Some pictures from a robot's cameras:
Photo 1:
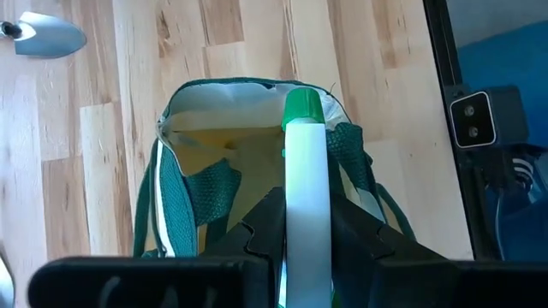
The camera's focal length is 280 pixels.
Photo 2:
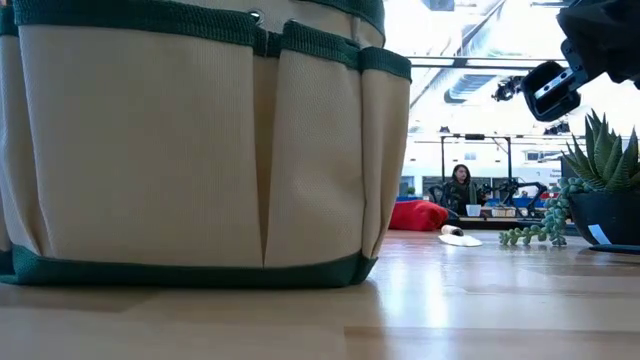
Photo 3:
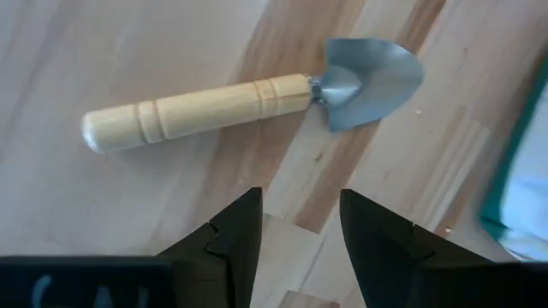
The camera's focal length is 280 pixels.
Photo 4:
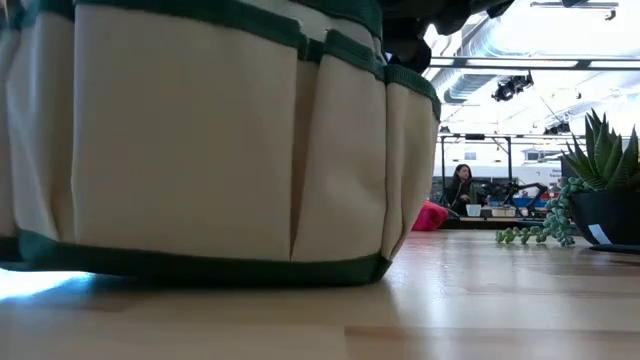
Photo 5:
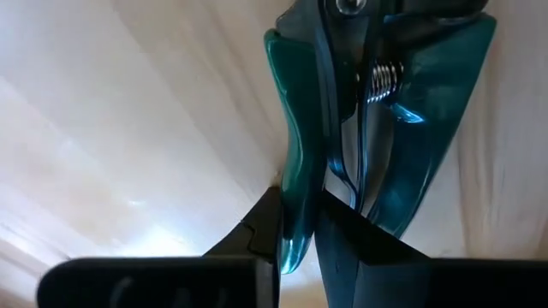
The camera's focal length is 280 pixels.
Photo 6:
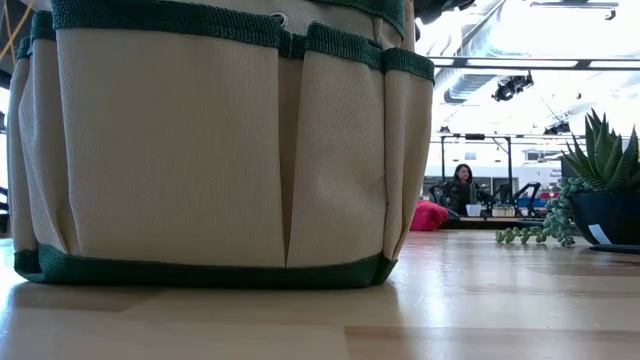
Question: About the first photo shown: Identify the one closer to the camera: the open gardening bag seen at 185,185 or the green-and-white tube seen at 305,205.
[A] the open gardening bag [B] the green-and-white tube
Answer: B

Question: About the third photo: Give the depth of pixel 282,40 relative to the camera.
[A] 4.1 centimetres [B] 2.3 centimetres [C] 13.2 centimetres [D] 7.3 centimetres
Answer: C

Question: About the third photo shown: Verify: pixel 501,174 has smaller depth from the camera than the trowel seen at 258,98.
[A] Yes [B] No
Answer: B

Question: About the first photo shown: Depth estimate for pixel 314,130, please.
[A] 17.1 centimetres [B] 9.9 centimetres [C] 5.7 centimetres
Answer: B

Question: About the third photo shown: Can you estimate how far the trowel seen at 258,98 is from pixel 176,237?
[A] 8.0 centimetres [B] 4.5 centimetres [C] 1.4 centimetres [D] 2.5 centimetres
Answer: A

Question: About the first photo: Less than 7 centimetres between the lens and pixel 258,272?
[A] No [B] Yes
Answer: B

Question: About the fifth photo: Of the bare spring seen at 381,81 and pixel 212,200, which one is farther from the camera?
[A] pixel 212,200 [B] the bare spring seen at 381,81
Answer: A

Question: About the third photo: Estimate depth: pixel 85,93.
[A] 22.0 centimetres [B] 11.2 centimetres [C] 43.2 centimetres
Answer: B

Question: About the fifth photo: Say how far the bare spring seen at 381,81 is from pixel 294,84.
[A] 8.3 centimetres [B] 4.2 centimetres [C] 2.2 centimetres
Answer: C

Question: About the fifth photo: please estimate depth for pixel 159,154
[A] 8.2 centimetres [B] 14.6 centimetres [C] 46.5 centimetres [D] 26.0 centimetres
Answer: A

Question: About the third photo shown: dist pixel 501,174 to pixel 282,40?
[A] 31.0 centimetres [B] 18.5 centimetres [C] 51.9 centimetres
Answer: B

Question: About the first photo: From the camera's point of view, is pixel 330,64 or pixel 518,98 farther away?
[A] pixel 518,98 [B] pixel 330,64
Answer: B

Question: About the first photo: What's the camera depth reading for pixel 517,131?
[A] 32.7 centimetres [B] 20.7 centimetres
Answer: B

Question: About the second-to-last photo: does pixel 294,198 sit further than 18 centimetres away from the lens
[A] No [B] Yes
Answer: A

